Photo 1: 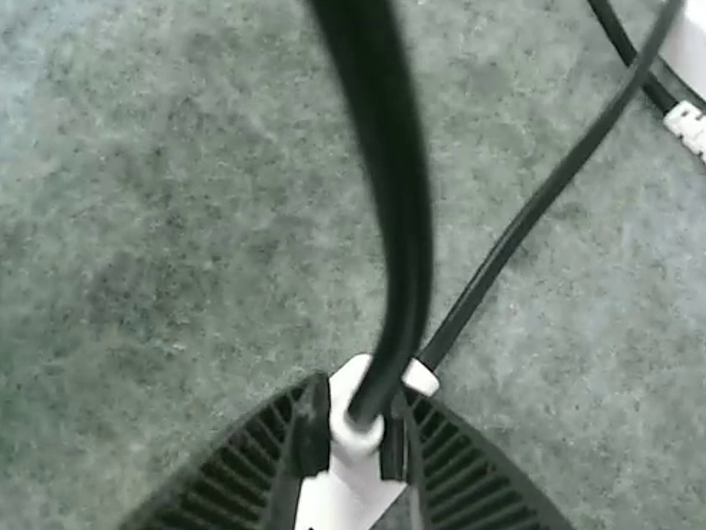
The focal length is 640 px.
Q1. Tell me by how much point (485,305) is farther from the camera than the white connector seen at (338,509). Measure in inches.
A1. 1.0 inches.

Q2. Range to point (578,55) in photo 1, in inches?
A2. 7.1 inches.

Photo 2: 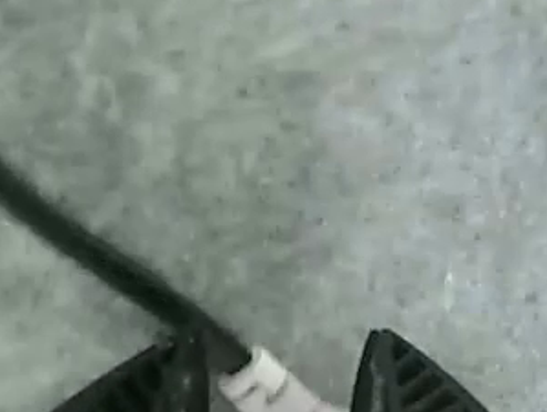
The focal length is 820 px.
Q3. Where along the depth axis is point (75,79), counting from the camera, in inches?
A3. 4.3 inches.

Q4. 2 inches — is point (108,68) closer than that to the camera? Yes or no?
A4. No.

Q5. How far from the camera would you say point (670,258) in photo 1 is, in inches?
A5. 6.6 inches.

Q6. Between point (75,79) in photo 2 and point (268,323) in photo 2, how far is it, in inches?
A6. 2.0 inches.

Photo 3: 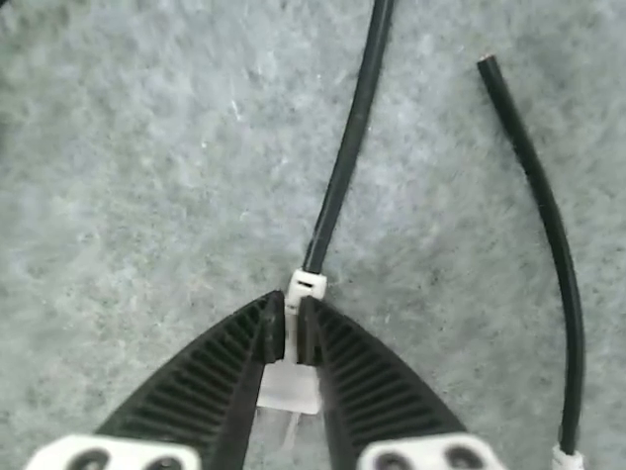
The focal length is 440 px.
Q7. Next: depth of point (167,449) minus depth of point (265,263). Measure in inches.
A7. -2.2 inches.

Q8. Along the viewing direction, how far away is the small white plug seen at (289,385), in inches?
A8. 5.1 inches.

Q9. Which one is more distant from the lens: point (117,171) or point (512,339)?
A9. Point (512,339).

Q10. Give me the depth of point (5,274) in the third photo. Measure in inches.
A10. 4.7 inches.

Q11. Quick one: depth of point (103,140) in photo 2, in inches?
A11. 4.5 inches.

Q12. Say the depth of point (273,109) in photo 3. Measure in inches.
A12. 4.8 inches.

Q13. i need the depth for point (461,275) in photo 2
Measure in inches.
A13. 6.0 inches.

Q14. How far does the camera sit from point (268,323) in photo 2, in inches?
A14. 5.4 inches.

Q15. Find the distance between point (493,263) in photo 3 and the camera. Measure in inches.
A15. 5.5 inches.

